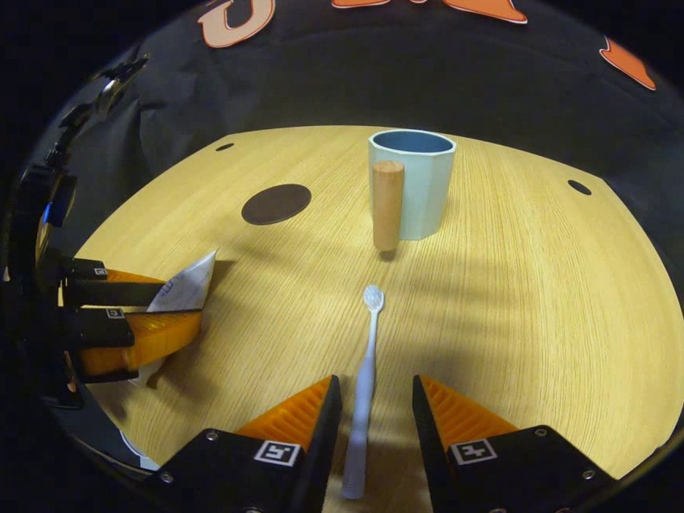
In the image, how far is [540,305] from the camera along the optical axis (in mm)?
184

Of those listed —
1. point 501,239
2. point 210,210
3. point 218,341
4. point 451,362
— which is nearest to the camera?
point 451,362

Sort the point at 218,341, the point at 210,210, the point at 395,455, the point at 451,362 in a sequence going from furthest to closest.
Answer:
the point at 210,210
the point at 218,341
the point at 451,362
the point at 395,455

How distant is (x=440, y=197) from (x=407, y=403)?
0.686 feet

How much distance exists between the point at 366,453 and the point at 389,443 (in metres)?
0.019

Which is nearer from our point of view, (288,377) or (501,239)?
(288,377)

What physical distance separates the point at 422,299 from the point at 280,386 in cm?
14.4

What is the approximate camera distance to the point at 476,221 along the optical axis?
0.906 ft

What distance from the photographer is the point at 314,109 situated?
1.807ft

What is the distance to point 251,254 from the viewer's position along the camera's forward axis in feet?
0.914

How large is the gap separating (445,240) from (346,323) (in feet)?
0.483

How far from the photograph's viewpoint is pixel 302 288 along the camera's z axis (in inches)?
9.19

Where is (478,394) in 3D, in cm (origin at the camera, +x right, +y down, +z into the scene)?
(9.8, 11.5, 14.2)

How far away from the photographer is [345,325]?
0.659 ft

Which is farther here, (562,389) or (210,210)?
(210,210)

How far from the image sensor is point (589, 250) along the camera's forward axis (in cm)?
21.9

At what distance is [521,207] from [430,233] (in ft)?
0.547

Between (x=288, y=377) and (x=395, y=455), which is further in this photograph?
(x=288, y=377)

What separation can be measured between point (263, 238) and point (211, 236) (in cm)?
8.8

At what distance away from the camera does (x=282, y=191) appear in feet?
1.202

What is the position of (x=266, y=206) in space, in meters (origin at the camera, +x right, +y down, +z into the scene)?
(-0.107, -0.080, 0.343)

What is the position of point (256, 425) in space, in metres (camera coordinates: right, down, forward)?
(-0.042, 0.084, 0.086)

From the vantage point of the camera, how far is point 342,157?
1.427 ft
